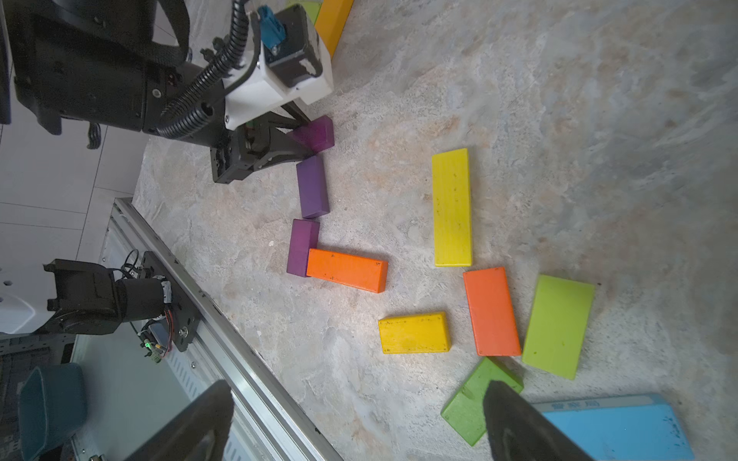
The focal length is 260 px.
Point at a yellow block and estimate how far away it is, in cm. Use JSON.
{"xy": [452, 191], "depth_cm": 21.6}
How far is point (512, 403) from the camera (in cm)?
7.8
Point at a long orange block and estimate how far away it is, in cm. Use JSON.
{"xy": [347, 269], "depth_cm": 26.3}
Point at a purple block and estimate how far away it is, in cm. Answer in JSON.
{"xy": [303, 241], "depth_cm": 29.5}
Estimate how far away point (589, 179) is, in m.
0.18
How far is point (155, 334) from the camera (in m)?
0.44
